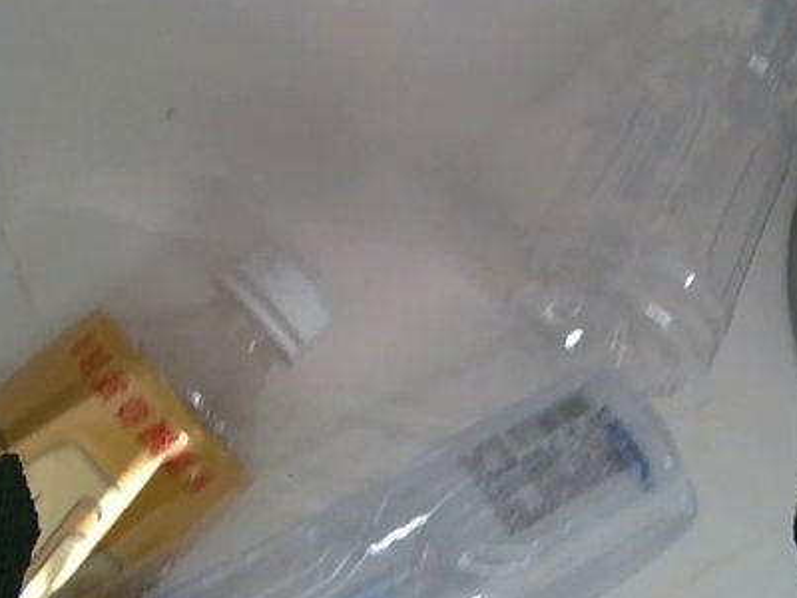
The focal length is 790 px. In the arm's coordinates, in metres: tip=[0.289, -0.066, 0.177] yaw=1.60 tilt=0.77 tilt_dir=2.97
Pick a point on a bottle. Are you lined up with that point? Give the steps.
Bottle: at (632, 274)
Going straight down, the gripper lands at: (314, 467)
Offset right in the picture ≈ 0.080 m
Offset up in the picture ≈ 0.050 m
Picture right, in the arm's axes = (cos(yaw), sin(yaw)) = (cos(1.60), sin(1.60)) = (-0.029, 1.000)
Picture up, in the arm's axes = (-sin(yaw), cos(yaw)) = (-1.000, -0.029)
Move = offset right · picture right + offset up · picture up = 0.080 · (-0.029, 1.000) + 0.050 · (-1.000, -0.029) = (-0.052, 0.079) m
Target = tip + move = (0.289, -0.066) + (-0.052, 0.079) = (0.237, 0.013) m
Length of the move = √((-0.052)² + 0.079²) = 0.095 m
Lined up (within 0.02 m)? 0.095 ≥ 0.02, so no
